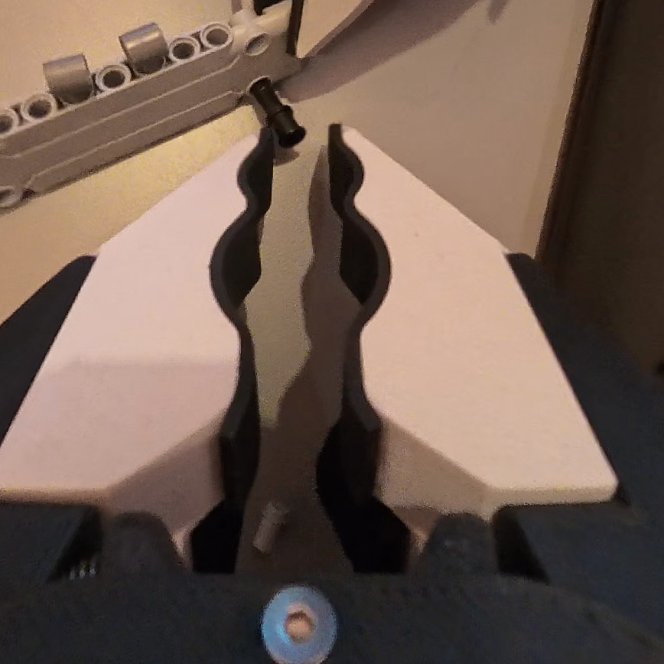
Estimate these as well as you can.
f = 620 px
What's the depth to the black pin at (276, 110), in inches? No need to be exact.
Looks like 6 inches.
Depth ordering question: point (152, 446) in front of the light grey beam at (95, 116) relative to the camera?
Yes.
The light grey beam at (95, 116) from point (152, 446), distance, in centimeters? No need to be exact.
8 centimeters
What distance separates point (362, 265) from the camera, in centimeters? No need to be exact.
Looks like 10 centimeters.
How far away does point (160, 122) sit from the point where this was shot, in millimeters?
Around 135 millimeters.
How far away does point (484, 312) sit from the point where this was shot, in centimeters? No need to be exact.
About 9 centimeters.
